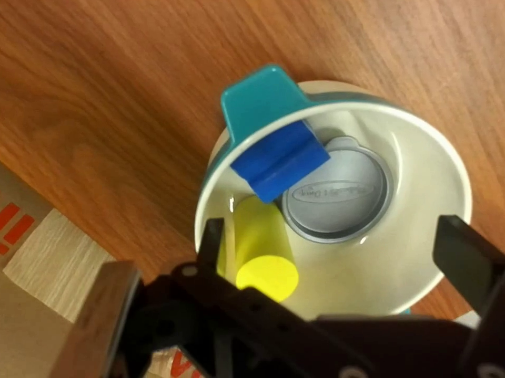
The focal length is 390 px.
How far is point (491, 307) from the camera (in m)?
0.090
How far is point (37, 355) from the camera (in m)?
0.210
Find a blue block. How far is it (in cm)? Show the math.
Pixel: (280, 161)
Endpoints: (248, 183), (313, 135)
Apparent span = sqrt((313 - 248)**2 + (183 - 135)**2) = 81 px
Actual span ~ 3.8 cm
Depth = focal length * actual span / apparent span = 390 * 3.8 / 81 = 18.3 cm
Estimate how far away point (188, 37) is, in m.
0.192
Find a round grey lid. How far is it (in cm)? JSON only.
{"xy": [337, 194], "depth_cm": 22.2}
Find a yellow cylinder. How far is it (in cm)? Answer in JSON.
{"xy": [268, 276], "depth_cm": 17.9}
